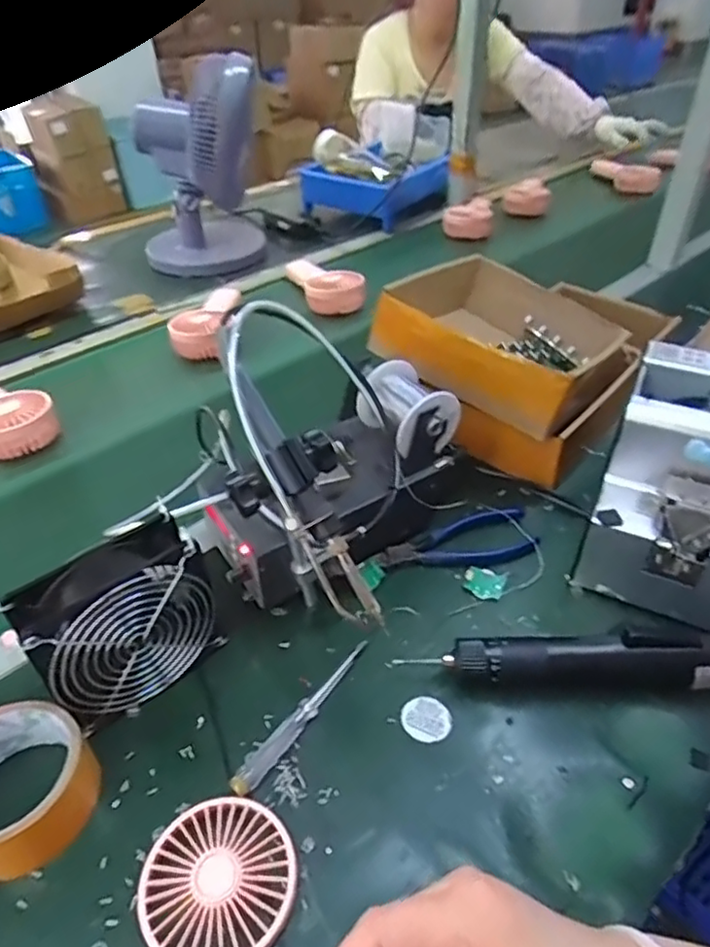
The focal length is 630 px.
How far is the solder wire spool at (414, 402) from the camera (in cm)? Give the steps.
Edge pixels: (366, 375), (453, 436)
Physical size across the line of sight: about 9.1 cm
Apparent size = sqrt((453 - 366)^2 + (436 - 375)^2) = 106 px
Distance from the camera = focal length * physical size / apparent size = 630 * 9.1 / 106 = 54.1 cm
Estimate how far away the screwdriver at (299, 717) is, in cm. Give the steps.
Edge pixels: (364, 641), (235, 793)
Physical size across the line of sight: about 14.2 cm
Apparent size = sqrt((364 - 235)^2 + (793 - 641)^2) = 199 px
Distance from the camera = focal length * physical size / apparent size = 630 * 14.2 / 199 = 45.0 cm
